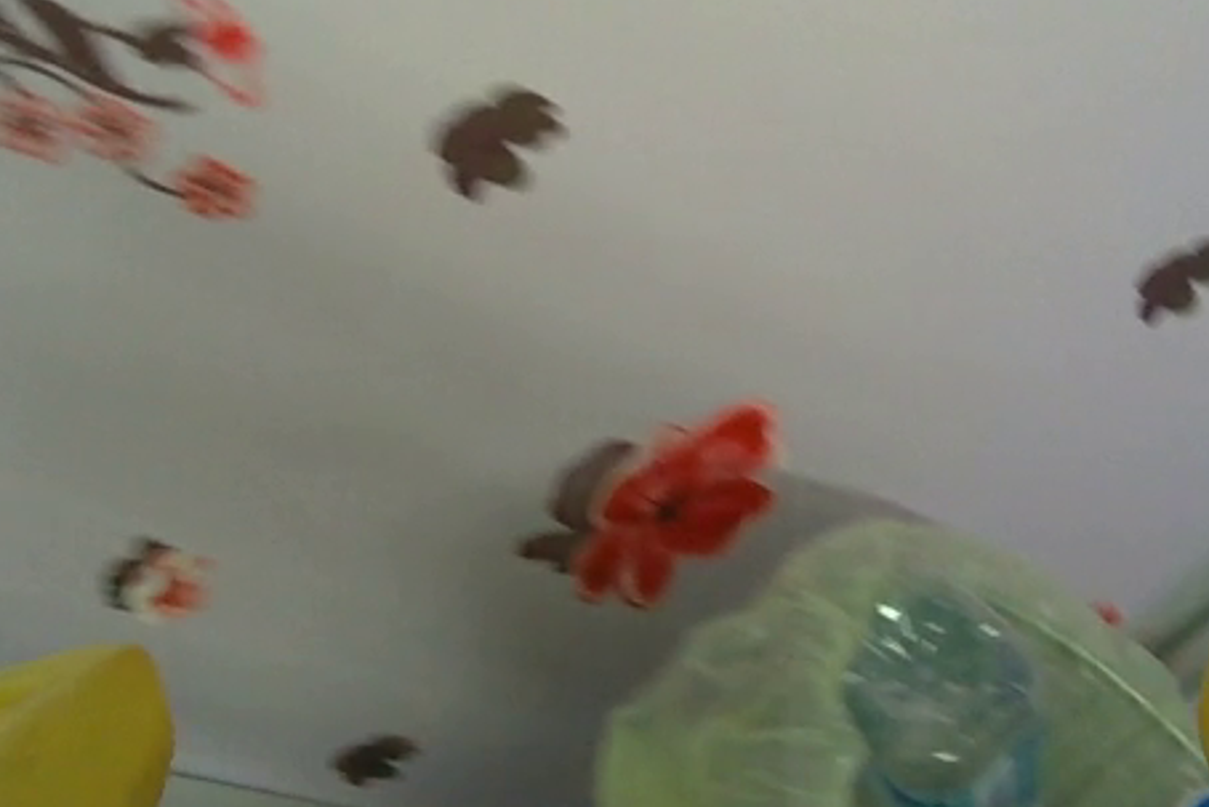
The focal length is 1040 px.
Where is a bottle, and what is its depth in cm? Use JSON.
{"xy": [941, 701], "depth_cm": 30.5}
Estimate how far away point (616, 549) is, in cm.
43.2
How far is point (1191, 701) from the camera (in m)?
0.499
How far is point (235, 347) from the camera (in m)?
0.349
